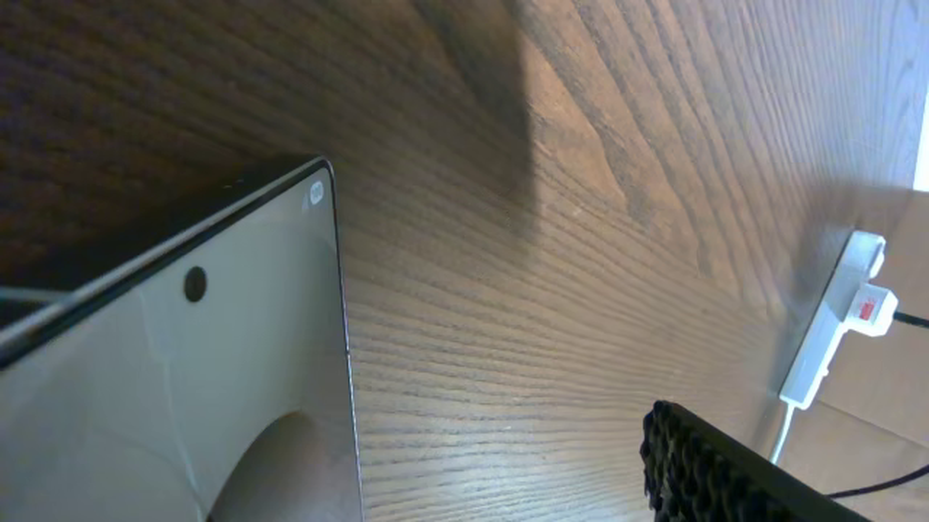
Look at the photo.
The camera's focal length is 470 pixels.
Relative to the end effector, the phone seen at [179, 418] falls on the left.
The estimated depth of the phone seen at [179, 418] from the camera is 6.4 cm.
